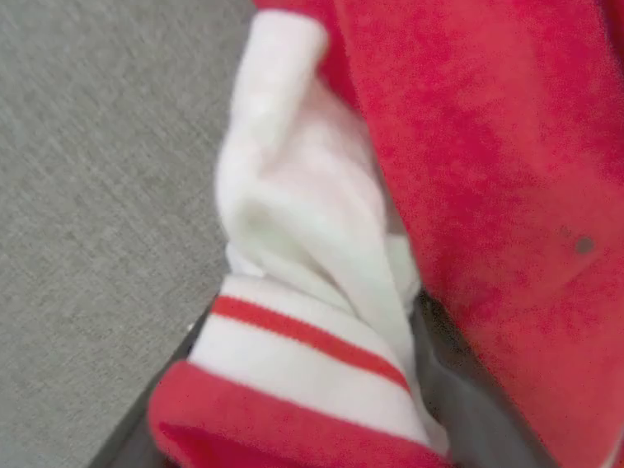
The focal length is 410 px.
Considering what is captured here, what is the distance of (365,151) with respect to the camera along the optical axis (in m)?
0.084

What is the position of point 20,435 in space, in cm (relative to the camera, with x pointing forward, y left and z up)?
(13.7, 10.1, -6.9)

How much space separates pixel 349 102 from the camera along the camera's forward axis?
0.274ft

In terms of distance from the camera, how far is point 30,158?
0.098 meters

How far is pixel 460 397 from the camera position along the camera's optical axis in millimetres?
72

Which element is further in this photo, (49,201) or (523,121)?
(49,201)

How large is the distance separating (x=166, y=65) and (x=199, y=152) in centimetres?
2.0

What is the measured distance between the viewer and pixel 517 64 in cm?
7.5

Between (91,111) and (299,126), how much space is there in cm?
5.0

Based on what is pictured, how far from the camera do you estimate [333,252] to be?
0.078 meters

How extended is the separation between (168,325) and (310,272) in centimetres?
5.4

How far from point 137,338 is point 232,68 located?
7.8 centimetres

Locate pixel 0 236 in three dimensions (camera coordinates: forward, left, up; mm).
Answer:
(106, 81, -1)

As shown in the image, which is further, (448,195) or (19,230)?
(19,230)

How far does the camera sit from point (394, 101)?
7.9 cm

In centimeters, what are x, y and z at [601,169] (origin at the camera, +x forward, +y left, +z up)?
(8.1, -5.9, 1.3)

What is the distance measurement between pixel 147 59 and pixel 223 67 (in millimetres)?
16

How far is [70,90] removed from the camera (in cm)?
9.2

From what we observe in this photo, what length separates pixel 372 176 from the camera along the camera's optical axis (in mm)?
84

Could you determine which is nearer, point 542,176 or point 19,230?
point 542,176

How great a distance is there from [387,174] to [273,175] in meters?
0.024
